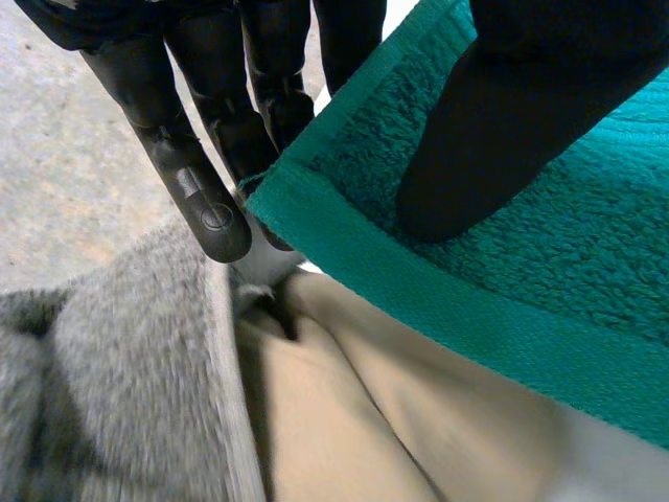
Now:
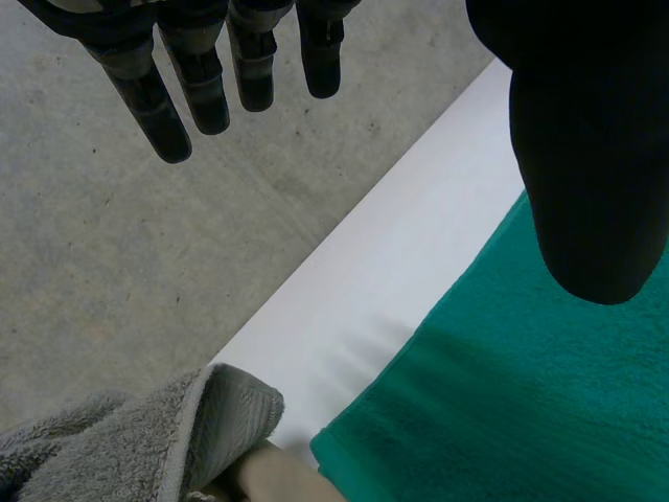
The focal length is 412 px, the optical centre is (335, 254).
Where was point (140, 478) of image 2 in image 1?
[183, 280]
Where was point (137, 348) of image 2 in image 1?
hidden
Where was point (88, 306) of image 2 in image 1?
[80, 225]
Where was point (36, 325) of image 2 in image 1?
[32, 254]
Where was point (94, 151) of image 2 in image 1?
[27, 46]
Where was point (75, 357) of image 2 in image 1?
hidden
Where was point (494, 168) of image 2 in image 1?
out of view
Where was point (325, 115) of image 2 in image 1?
out of view
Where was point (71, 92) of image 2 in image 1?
out of view
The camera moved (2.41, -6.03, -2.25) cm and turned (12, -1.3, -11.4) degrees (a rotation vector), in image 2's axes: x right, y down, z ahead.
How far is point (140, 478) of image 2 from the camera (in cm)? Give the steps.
In image 1: (183, 280)
Lens distortion: small
Corrected for the turn = (183, 280) rotated by (-12, 1.3, 11.4) degrees = (179, 337)
Shift in y = 337 - 478 = -141 px
Pixels from centre = 337 - 254 = 83 px
Depth = (focal length * move down - pixels from centre * move ahead) / shift = (412 * (-6.03) - 83 * (-2.25)) / (-141) = (-2484.36 - (-186.75)) / (-141) = -2297.61 / (-141) = 16.3 cm
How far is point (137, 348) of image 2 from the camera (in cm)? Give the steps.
In image 1: hidden, so can't triangulate
Depth by eye ≈ 58.0 cm
